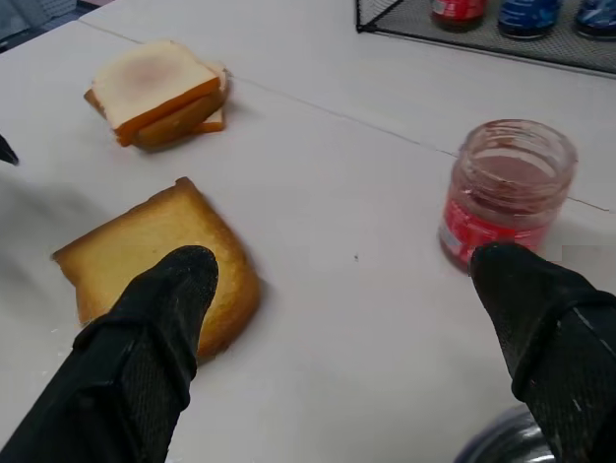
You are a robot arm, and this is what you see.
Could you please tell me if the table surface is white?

Yes, it is white.

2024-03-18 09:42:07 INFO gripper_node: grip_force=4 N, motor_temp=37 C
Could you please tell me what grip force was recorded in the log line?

The recorded grip force was 4 N.

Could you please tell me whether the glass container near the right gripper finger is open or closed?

Open, with no lid

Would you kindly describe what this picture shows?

Black gripper fingers reach over a white table with pieces of bread, a glass jar with a red label, and part of a shiny metal object, with more containers on a dark mesh tray behind.

The jar near (x=503, y=191) is how far from the camera? (Unit: metres) Digits only.

0.192

